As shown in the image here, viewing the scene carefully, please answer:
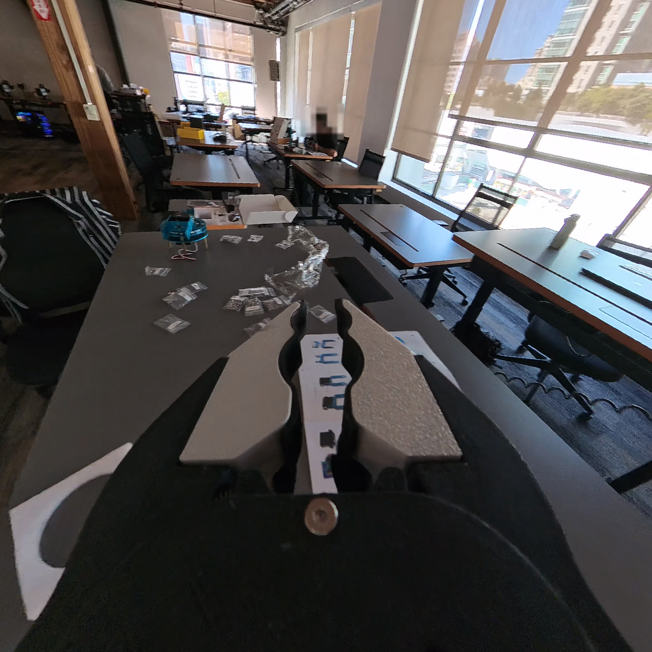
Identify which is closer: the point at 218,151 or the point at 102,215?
the point at 102,215

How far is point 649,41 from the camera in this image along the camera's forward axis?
7.151ft

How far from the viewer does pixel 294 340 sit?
10.6 centimetres

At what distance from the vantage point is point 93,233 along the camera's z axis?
54.13 inches

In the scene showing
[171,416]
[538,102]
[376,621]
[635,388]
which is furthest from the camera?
[538,102]

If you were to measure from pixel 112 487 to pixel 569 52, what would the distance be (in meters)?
4.39

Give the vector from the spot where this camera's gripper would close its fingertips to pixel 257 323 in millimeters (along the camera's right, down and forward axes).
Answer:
(-150, 8, 448)

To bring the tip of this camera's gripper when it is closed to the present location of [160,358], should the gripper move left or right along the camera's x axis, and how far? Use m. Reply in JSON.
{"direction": "left", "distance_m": 0.300}

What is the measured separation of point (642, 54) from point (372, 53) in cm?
414.8

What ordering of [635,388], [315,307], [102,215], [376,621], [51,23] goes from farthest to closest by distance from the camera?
[51,23] → [635,388] → [102,215] → [315,307] → [376,621]

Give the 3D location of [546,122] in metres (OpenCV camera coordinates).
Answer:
(2.327, -2.155, 2.891)

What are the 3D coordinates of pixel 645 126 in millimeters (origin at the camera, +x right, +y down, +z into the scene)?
(2657, -1664, 2278)

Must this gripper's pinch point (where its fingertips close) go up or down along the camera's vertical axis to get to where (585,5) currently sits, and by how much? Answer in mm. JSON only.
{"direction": "up", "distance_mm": 2868}

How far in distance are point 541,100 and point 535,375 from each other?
2954 mm

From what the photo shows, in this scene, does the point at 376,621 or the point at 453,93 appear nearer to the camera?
the point at 376,621

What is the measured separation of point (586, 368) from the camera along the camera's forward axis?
1564mm

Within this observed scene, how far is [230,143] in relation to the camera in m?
3.72

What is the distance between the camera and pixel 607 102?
2.46 metres

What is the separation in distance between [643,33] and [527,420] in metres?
3.75

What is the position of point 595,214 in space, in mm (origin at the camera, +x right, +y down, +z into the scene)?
(2633, -1092, 2670)

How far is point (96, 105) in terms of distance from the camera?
106.80 inches

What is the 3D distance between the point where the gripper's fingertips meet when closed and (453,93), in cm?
511.7

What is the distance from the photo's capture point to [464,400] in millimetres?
78

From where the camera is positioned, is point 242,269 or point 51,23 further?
point 51,23

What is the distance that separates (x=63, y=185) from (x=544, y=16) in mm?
6361

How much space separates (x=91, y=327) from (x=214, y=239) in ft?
1.54

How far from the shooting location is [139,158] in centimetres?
256.9
